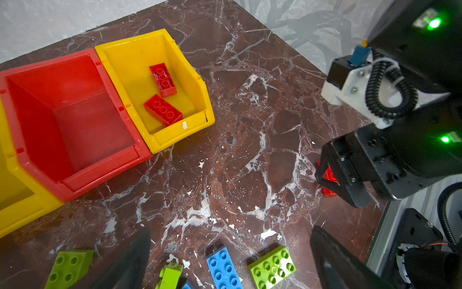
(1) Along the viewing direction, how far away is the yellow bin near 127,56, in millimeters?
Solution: 290mm
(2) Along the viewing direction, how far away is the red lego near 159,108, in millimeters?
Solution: 296mm
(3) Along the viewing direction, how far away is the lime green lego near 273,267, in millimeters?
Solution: 236mm
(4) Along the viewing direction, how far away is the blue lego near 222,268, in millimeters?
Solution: 227mm
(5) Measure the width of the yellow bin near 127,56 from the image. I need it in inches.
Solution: 4.7in
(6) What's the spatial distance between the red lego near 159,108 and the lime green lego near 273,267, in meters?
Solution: 0.304m
